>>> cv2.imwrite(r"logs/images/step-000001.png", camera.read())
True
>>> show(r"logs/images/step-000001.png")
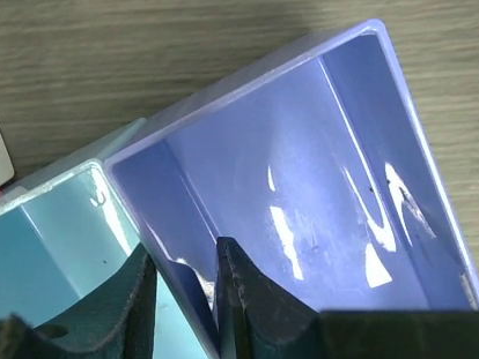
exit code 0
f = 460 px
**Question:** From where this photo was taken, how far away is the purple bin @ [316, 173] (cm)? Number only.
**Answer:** 18.7

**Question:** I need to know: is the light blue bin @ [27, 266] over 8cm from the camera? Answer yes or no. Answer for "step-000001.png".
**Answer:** yes

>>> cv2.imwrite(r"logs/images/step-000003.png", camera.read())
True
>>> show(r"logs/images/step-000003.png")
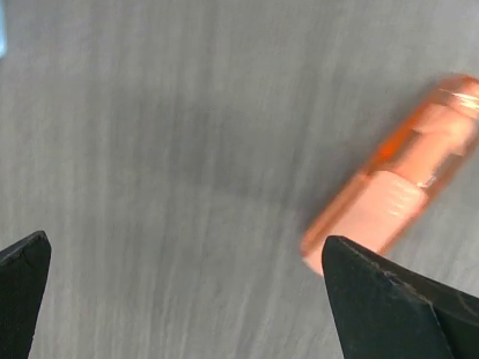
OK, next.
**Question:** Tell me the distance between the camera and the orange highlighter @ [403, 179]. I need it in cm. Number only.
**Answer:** 15.5

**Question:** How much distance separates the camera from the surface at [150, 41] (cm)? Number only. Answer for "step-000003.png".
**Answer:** 17.6

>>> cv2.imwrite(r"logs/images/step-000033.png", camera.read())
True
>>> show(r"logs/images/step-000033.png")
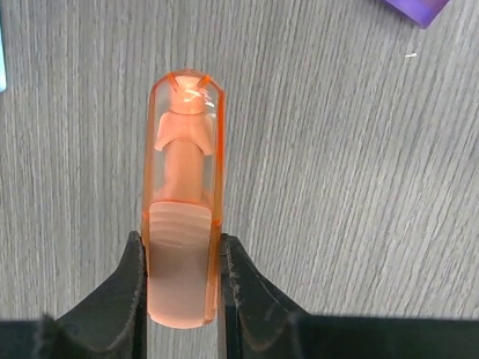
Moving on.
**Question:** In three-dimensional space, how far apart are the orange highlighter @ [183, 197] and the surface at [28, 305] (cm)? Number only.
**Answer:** 21.0

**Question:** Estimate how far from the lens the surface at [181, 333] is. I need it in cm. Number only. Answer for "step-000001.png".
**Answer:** 21.0

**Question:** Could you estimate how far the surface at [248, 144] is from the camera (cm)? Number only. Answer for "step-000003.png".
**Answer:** 18.1

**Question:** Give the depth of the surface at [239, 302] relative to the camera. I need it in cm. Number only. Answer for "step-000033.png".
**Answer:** 9.3

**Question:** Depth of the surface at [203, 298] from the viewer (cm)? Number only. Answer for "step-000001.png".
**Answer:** 13.7

